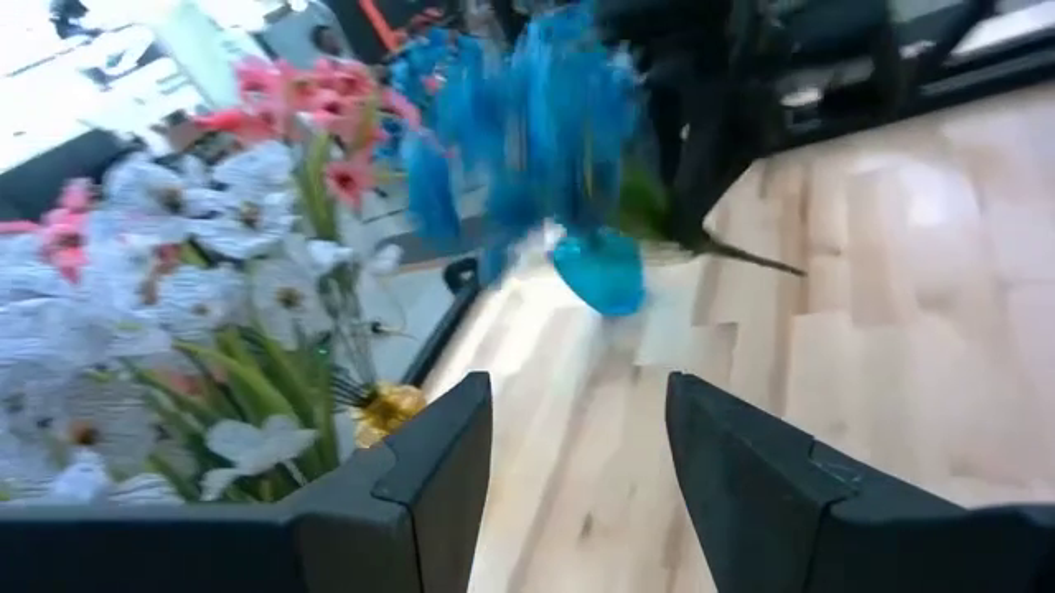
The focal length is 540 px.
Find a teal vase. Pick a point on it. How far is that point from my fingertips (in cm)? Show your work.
Where the fingertips would meet: at (581, 394), depth: about 11.0 cm
Teal vase: at (595, 257), depth: about 51.6 cm
Forward = object depth - fingertip depth = 51.6 - 11.0 = 40.6 cm
Right of the fingertips: about 5.1 cm
Down from the fingertips: about -6.1 cm
Distance = sqrt(forward^2 + right^2 + down^2) = sqrt(40.6^2 + 5.1^2 + (-6.1)^2) = 41.4 cm
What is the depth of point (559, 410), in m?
0.490
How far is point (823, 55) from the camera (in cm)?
23.1
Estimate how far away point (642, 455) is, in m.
0.410
